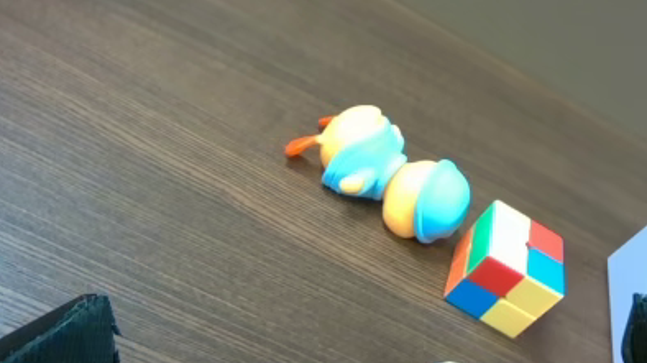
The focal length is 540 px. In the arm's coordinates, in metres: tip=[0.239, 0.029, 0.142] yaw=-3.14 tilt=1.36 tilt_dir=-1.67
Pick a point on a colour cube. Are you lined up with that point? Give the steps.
Colour cube: at (504, 288)
Going straight down, the gripper lands: below the picture
Error right in the picture ≈ 0.142 m
Error up in the picture ≈ 0.126 m
Picture right, in the arm's axes = (cos(yaw), sin(yaw)) = (cos(-3.14), sin(-3.14)) = (-1.000, -0.002)
Picture up, in the arm's axes = (-sin(yaw), cos(yaw)) = (0.002, -1.000)
Move = error right × picture right + error up × picture up = 0.142 × (-1.000, -0.002) + 0.126 × (0.002, -1.000) = (-0.142, -0.126) m
New position = tip + move = (0.239, 0.029) + (-0.142, -0.126) = (0.097, -0.097) m
Length of the move = √((-0.142)² + (-0.126)²) = 0.190 m
Lined up (within 0.02 m)? 0.190 ≥ 0.02, so no
